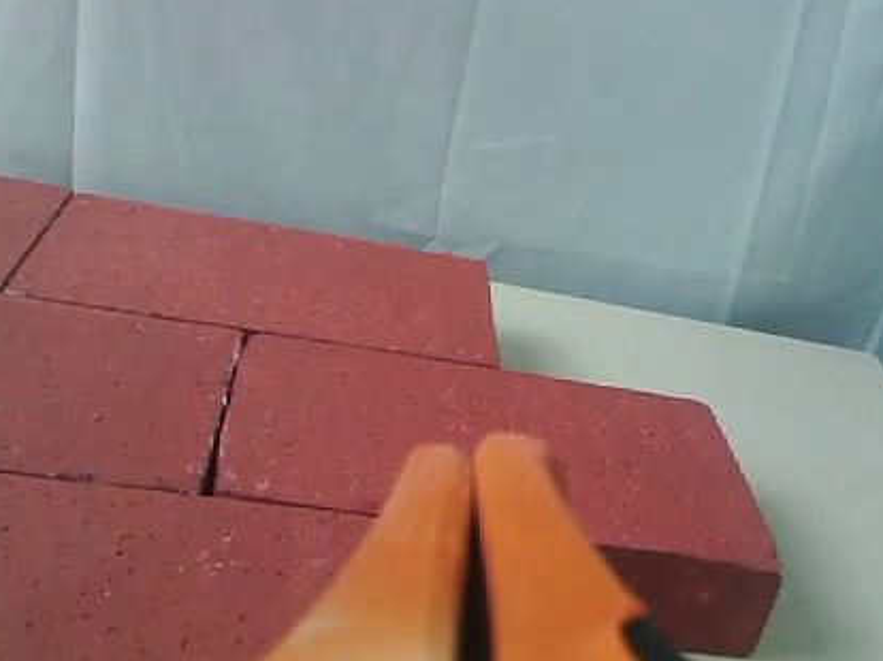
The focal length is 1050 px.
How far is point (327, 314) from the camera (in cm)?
53.0
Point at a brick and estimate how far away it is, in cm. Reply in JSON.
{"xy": [118, 254], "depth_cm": 53.6}
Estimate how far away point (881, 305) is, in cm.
77.5
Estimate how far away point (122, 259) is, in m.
0.533
